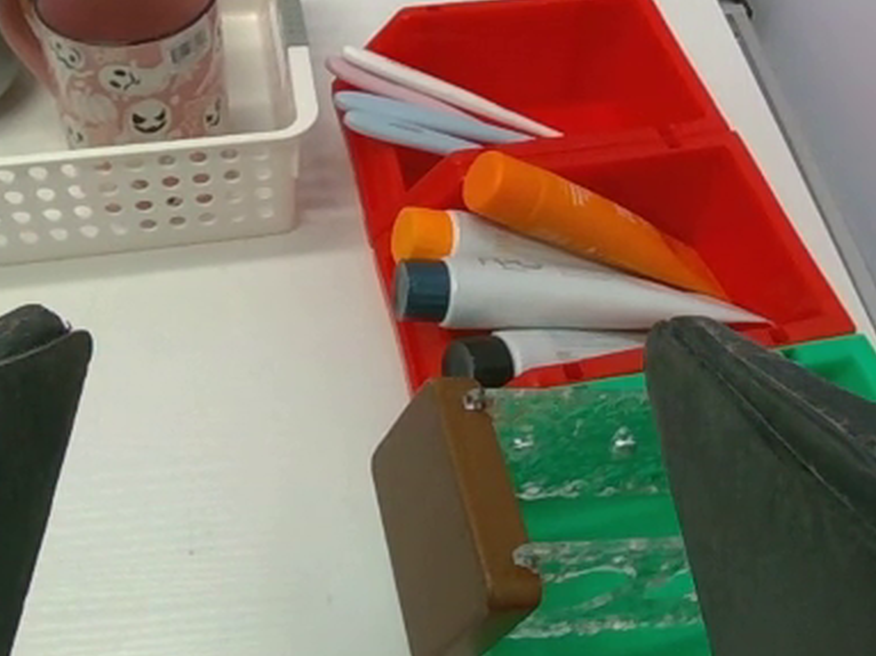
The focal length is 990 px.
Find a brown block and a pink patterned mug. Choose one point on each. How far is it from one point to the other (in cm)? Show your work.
Brown block: pixel (444, 488), depth: about 31.2 cm
Pink patterned mug: pixel (106, 19), depth: about 45.7 cm
Offset in the image plane: about 23.0 cm
Depth offset = 45.7 - 31.2 = 14.5 cm
Straight-line distance = sqrt(offset in the image plane^2 + depth offset^2) = sqrt(23.0^2 + 14.5^2) = 27.2 cm
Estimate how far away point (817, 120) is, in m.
0.649
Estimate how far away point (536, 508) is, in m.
0.402
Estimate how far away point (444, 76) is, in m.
0.564
